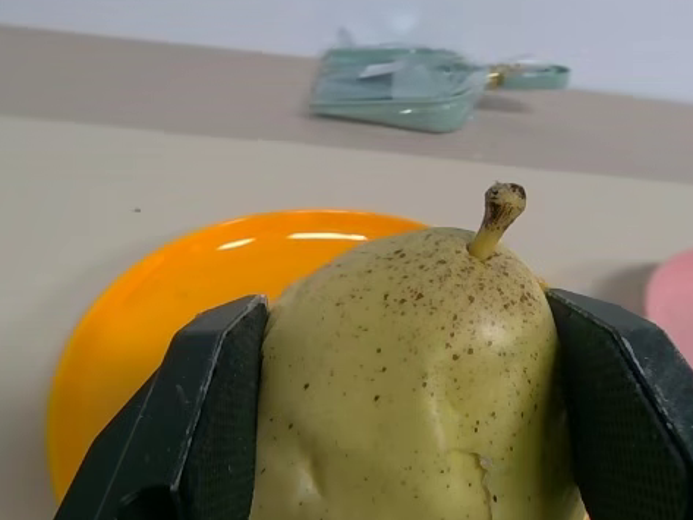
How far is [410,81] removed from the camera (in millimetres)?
469

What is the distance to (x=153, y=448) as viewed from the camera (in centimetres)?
6.3

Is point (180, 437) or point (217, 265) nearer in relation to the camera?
point (180, 437)

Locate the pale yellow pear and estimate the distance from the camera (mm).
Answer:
[410, 421], 78 mm

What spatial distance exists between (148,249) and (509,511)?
0.232 meters

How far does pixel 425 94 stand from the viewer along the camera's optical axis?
0.449 m

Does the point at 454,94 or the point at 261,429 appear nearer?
the point at 261,429

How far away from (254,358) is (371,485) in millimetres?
27

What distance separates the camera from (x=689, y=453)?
0.197 ft

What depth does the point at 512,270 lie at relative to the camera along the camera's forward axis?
9.3cm

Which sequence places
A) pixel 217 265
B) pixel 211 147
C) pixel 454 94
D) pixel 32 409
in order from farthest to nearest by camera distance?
pixel 454 94
pixel 211 147
pixel 217 265
pixel 32 409

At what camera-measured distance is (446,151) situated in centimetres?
42.2

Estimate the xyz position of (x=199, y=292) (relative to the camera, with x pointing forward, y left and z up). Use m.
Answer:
(0.240, 0.060, -0.013)

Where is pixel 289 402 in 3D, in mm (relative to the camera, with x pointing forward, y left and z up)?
(86, 8, -21)

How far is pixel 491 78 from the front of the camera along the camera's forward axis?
1.569ft

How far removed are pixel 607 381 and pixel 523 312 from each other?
0.054ft

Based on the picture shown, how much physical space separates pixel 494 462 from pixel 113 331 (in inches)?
6.73

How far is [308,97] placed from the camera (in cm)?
47.0
